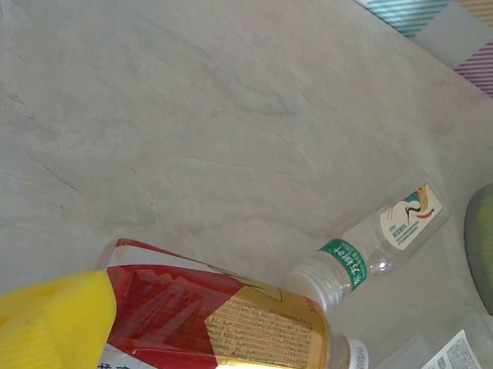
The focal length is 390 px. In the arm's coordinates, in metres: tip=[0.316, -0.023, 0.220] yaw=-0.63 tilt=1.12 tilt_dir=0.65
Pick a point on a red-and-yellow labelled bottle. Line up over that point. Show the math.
Red-and-yellow labelled bottle: pixel (211, 321)
Going straight down, the gripper lands at: (166, 346)
Error right in the picture ≈ 0.021 m
Error up in the picture ≈ 0.013 m
Picture right, in the arm's axes = (cos(yaw), sin(yaw)) = (cos(-0.63), sin(-0.63)) = (0.808, -0.589)
Picture up, in the arm's axes = (-sin(yaw), cos(yaw)) = (0.589, 0.808)
Move = error right * picture right + error up * picture up = 0.021 * (0.808, -0.589) + 0.013 * (0.589, 0.808) = (0.025, -0.002) m
New position = tip + move = (0.316, -0.023) + (0.025, -0.002) = (0.341, -0.025) m
Length of the move = sqrt(0.025^2 + (-0.002)^2) = 0.025 m
Lined up already (within 0.02 m)? 0.025 >= 0.02, so no
